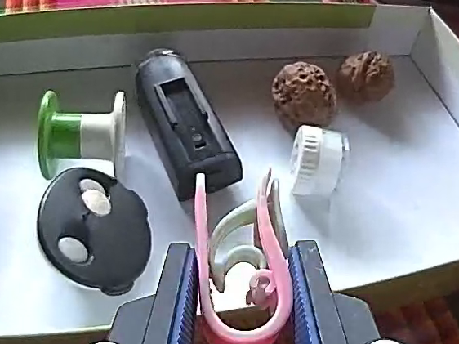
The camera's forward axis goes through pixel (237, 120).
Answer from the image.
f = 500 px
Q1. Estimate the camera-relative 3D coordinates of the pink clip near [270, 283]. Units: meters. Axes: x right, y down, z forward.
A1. (0.007, 0.035, 0.112)

